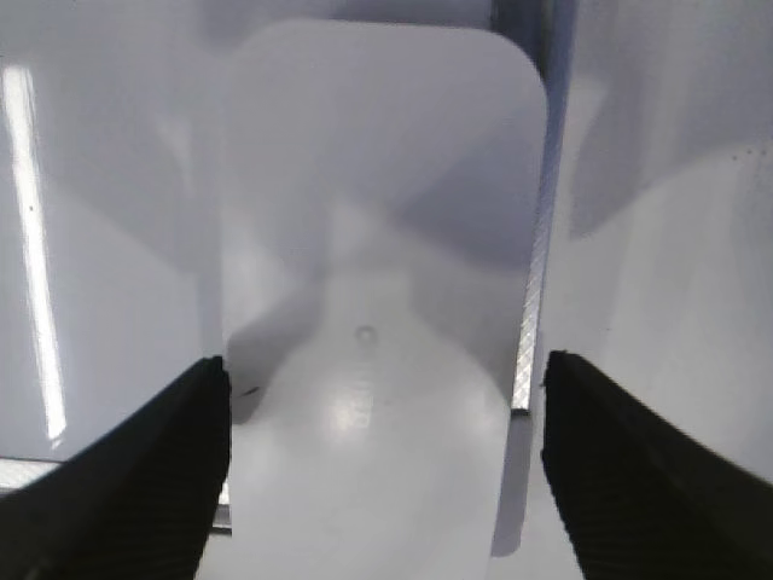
Prompt: What is the up/down distance the TCP must travel in the tool frame to align with the eraser at <376, 242> in millimeters? Spell it out.
Response: up: thirty millimetres

Prompt: What's the forward offset of the eraser at <376, 242> from the fingertips along the tool axis in millimeters? Spell it out.
Response: eight millimetres

